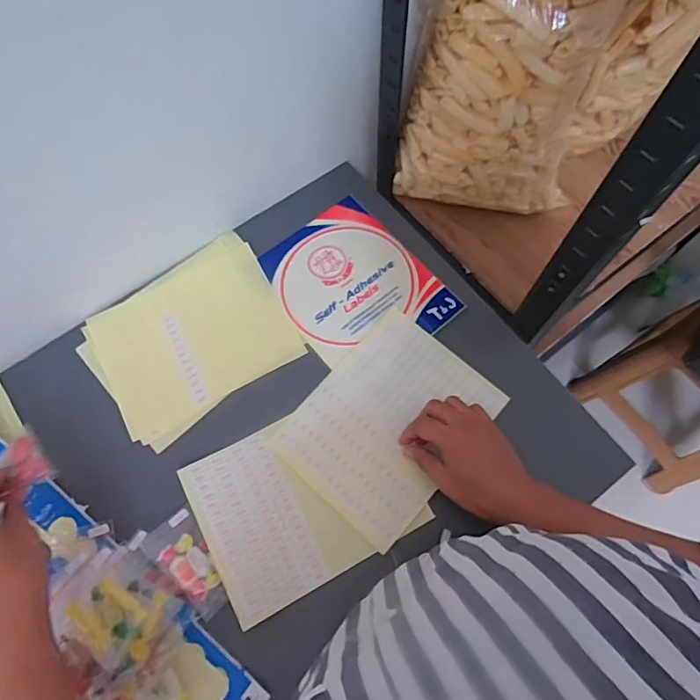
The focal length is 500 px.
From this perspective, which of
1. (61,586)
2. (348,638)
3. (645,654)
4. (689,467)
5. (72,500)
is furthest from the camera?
(689,467)

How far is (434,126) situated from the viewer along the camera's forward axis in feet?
1.75

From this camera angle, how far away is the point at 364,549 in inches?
18.84

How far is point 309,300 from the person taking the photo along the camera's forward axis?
57.4 centimetres

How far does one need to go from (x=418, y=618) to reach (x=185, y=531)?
0.29m

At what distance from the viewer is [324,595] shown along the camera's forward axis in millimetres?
468

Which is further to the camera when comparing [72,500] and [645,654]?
[72,500]

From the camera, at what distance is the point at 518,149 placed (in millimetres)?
512

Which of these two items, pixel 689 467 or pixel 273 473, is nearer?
pixel 273 473

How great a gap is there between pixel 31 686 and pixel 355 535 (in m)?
0.27

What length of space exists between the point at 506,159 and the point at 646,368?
856mm

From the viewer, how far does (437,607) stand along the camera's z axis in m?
0.27

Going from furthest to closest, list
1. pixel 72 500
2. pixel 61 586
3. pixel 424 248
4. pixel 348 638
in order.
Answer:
pixel 424 248, pixel 72 500, pixel 61 586, pixel 348 638

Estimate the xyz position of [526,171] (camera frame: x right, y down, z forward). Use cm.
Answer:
(19.5, -19.7, 55.0)

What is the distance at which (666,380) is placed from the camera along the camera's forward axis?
1.29 metres

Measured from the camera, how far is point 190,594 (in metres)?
0.45

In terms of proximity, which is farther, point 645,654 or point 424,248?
point 424,248

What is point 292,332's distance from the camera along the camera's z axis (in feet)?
1.83

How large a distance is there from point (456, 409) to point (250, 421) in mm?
218

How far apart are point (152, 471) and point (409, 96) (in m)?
0.49

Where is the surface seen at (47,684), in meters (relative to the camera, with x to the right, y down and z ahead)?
(-0.203, 0.225, 0.335)

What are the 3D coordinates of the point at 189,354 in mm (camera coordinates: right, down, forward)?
(-180, 5, 558)

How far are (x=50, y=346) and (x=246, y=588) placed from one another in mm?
338
